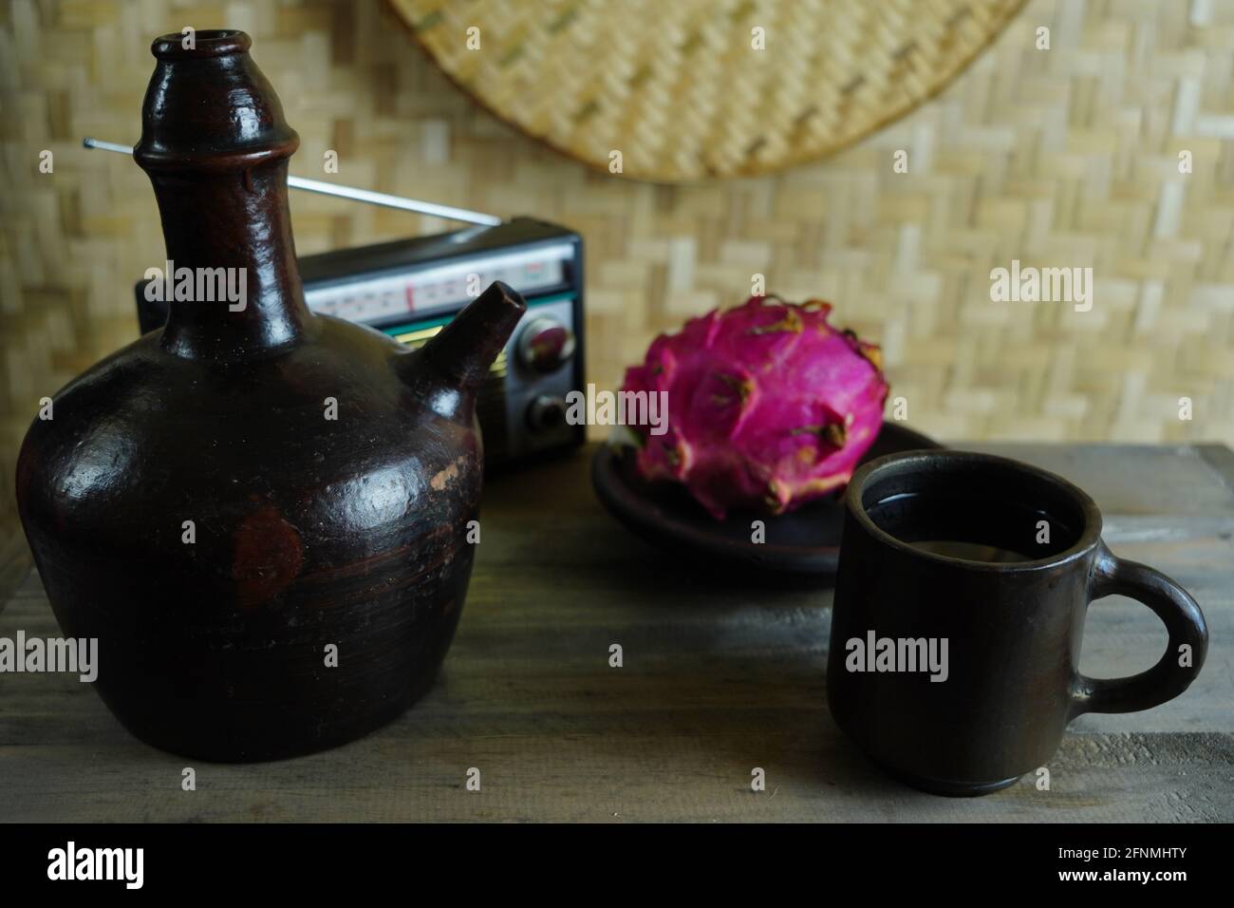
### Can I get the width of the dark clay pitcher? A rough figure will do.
0.15 m

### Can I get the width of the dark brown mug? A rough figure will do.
0.11 m

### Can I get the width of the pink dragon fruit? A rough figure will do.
0.10 m

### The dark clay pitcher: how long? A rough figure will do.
0.24 m

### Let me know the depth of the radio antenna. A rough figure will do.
0.79 m

